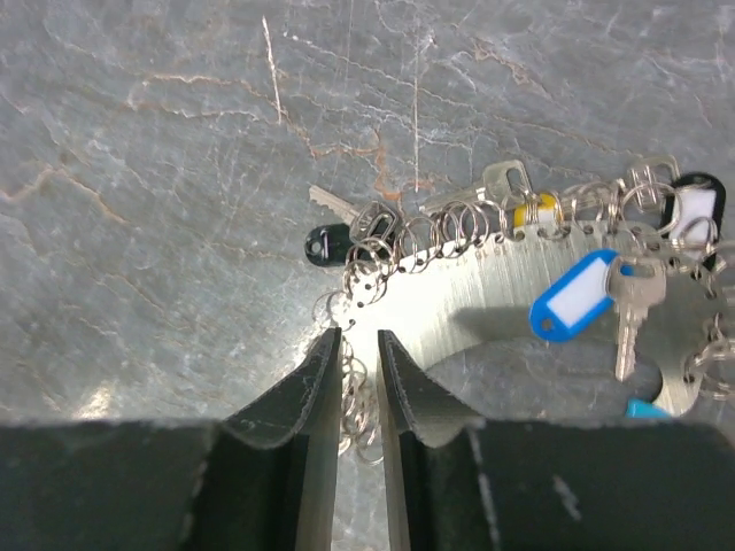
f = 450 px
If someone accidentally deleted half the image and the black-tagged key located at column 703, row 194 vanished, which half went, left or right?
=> right
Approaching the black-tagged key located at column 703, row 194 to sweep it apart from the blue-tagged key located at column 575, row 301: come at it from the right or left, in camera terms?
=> left
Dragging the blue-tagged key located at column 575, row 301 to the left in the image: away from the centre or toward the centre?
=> toward the centre
